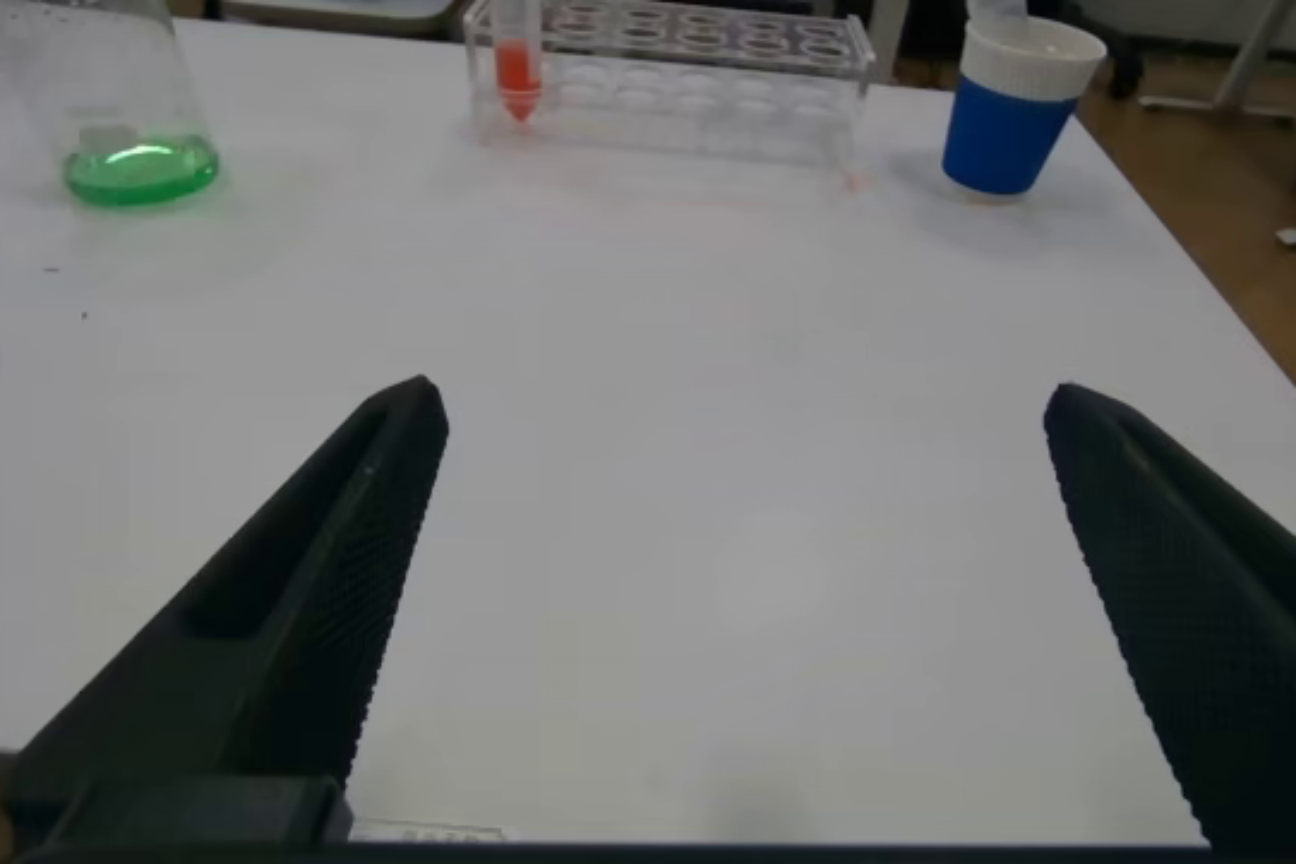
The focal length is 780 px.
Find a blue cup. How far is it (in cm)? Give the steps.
Position in the image: (1033, 58)
Endpoints: (957, 95), (1068, 116)
Apparent span = sqrt((1068 - 957)^2 + (116 - 95)^2) = 113 px
True span: about 6.4 cm
Depth = focal length * true span / apparent span = 780 * 6.4 / 113 = 44.2 cm
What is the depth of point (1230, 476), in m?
0.33
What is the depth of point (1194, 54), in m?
3.23
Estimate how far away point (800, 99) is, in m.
0.49
